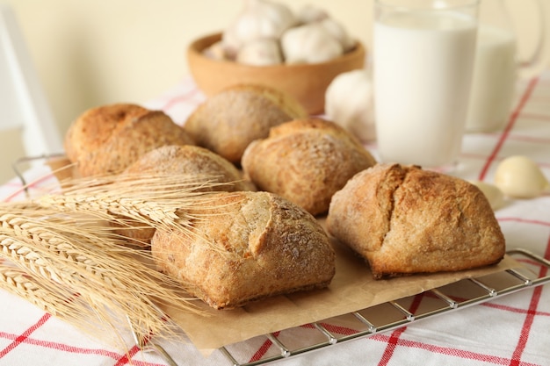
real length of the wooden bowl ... 153 mm
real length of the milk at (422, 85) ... 111 mm
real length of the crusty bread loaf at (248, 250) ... 102 mm
